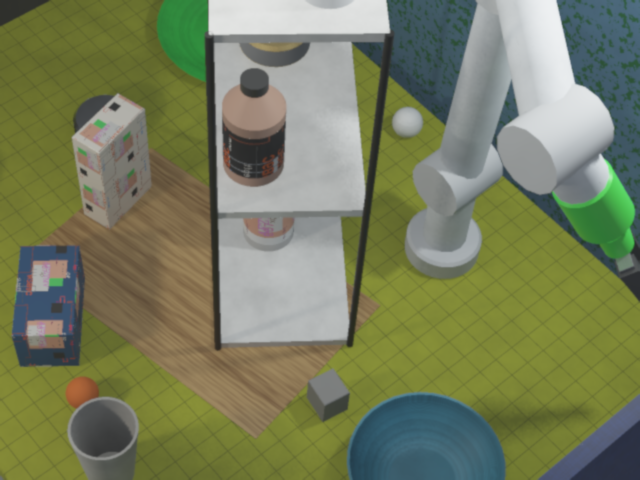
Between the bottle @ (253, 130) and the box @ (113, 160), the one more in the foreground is the bottle.
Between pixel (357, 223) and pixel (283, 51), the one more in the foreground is pixel (283, 51).
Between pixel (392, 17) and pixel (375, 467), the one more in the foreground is pixel (375, 467).
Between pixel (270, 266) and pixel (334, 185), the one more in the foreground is pixel (334, 185).
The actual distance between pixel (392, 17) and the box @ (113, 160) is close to 0.5 metres.
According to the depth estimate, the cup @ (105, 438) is 1.6 metres from the camera.
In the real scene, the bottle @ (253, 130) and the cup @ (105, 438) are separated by 0.4 metres, point to point.
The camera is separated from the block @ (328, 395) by 1.6 metres.
